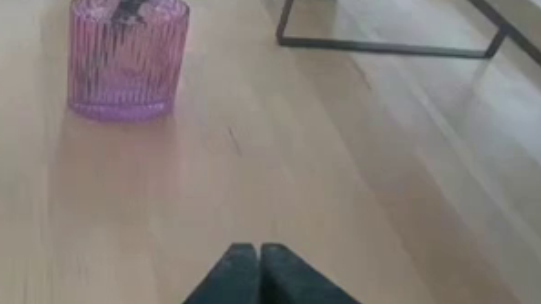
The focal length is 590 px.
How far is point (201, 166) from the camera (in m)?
0.34
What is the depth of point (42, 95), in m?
0.36
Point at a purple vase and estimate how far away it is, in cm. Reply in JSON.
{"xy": [128, 24], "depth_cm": 30.0}
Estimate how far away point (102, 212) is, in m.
0.30
